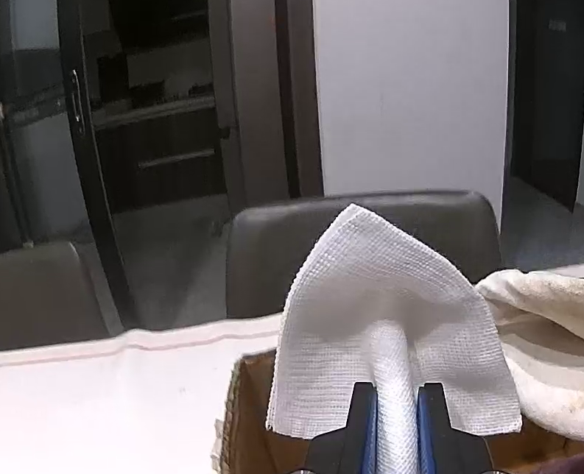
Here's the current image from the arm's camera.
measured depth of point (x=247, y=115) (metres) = 1.4
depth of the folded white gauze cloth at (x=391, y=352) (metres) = 0.1
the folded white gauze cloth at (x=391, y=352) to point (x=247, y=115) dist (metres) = 1.4
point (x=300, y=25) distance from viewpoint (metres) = 1.1
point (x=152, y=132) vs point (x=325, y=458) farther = point (x=152, y=132)
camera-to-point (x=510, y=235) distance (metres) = 2.3
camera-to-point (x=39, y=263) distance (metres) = 0.6
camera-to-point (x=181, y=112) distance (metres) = 3.1
